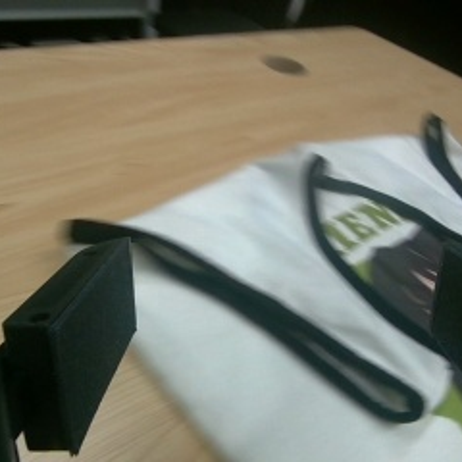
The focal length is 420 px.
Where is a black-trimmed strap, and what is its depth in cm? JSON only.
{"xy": [362, 380], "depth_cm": 18.4}
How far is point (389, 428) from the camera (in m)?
0.170
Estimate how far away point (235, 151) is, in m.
0.307
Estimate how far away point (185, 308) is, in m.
0.193
